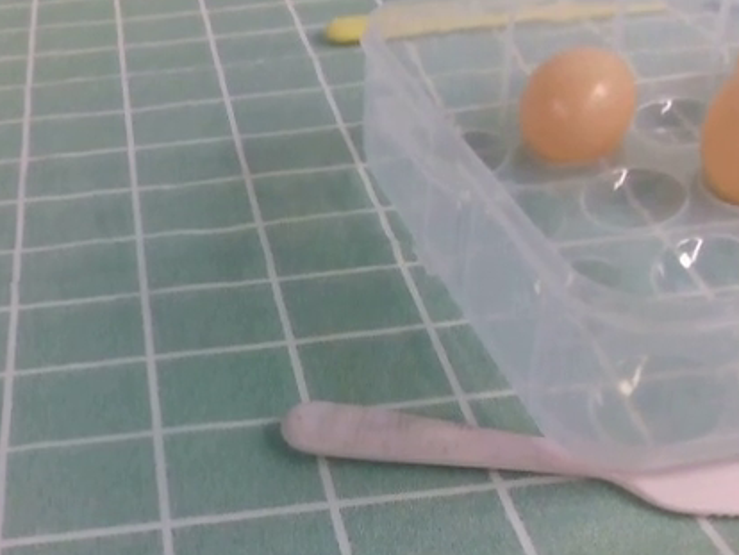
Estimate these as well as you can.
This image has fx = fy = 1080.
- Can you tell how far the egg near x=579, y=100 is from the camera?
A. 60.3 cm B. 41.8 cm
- B
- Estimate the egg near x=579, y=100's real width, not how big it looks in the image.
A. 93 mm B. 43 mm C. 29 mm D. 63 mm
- B
